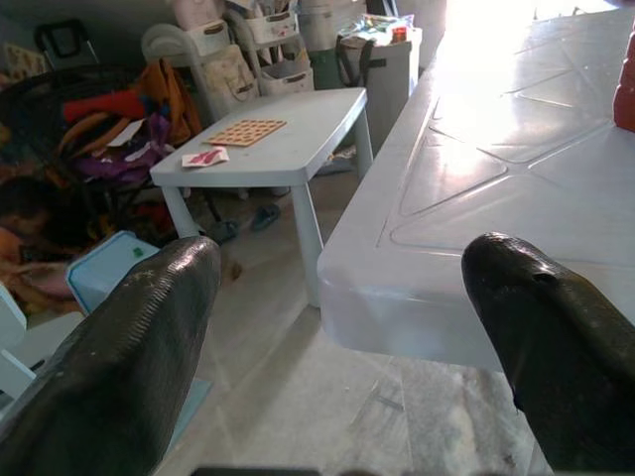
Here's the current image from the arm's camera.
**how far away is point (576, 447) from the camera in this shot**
Roughly 0.066 m

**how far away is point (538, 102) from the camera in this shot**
Roughly 0.370 m

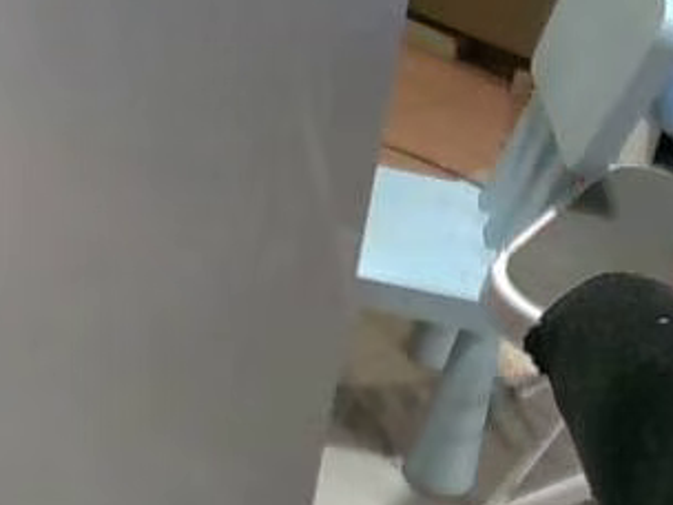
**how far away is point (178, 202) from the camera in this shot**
Roughly 0.360 m

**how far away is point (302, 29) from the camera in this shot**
Roughly 0.375 m

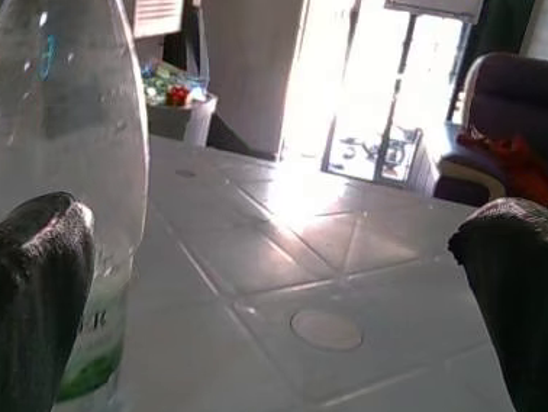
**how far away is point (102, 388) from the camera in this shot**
Roughly 0.218 m

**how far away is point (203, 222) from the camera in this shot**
Roughly 0.529 m

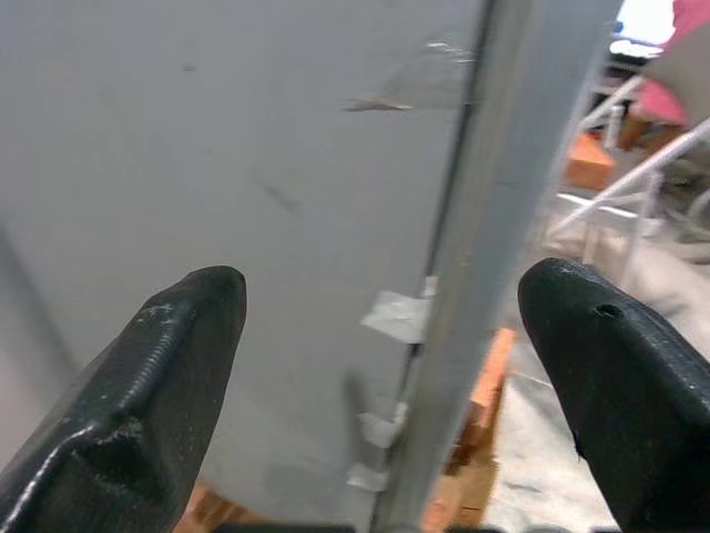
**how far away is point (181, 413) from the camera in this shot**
Roughly 0.066 m

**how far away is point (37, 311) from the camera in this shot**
Roughly 0.533 m

